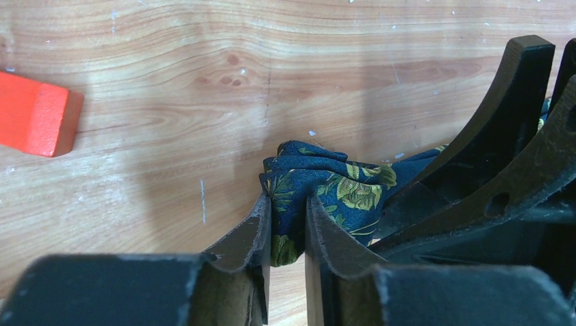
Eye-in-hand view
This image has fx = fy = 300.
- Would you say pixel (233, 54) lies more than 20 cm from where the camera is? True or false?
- false
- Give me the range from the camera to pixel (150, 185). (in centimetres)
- 14.0 cm
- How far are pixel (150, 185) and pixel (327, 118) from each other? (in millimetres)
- 102 mm
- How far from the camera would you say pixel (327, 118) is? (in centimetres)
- 17.5 cm
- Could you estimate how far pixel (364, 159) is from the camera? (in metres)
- 0.190 m
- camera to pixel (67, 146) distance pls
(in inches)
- 4.7 in
